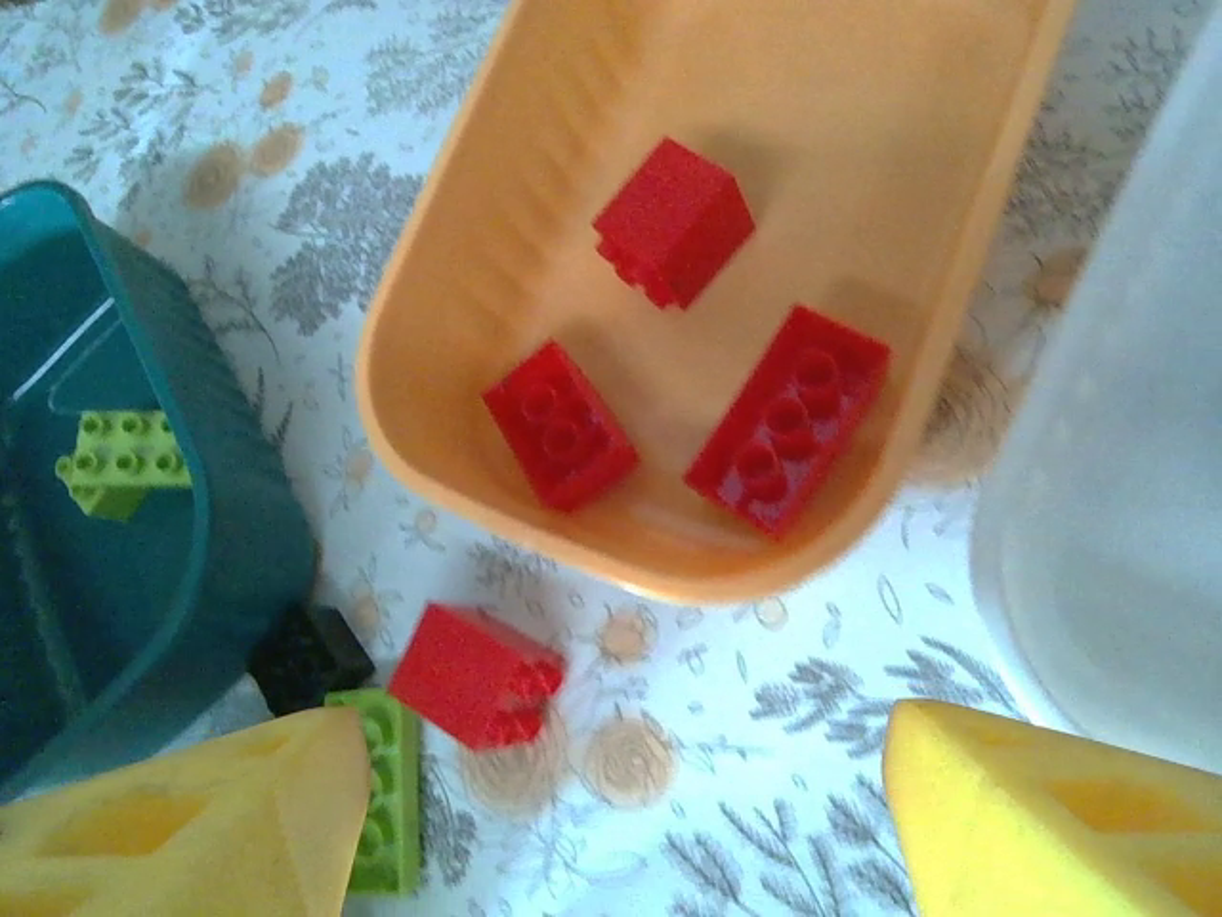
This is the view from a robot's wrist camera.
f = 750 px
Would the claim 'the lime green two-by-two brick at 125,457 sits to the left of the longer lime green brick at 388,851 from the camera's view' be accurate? Yes
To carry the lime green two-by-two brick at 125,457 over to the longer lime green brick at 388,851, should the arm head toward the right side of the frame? Yes
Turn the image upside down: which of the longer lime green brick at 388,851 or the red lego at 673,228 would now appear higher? The longer lime green brick
